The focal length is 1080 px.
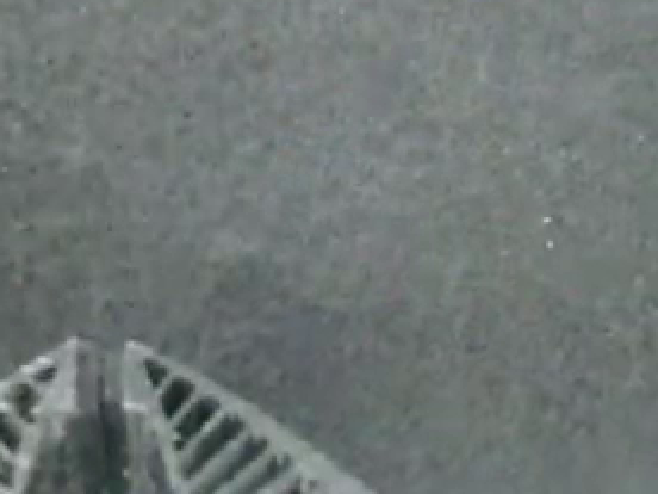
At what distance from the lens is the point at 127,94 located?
0.15m

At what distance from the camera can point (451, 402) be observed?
0.490 feet

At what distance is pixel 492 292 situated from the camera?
0.15 metres

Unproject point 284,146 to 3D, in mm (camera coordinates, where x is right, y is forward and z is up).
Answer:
(-6, 149, 14)

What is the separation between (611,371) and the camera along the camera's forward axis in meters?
0.15

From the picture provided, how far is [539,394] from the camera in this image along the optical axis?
152mm

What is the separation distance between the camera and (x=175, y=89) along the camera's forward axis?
147 mm

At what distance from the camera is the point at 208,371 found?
0.14m

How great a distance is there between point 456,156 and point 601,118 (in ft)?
0.07

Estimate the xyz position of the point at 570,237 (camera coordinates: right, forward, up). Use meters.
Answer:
(0.033, 0.155, 0.001)

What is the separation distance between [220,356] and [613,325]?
0.05 meters

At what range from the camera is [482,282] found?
0.498 feet

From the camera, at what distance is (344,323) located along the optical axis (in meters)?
0.15

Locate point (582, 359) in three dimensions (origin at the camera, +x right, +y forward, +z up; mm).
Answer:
(34, 153, -15)

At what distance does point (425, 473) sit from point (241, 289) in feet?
0.11

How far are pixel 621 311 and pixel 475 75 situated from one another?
3.8 centimetres

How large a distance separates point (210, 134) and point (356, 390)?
40mm
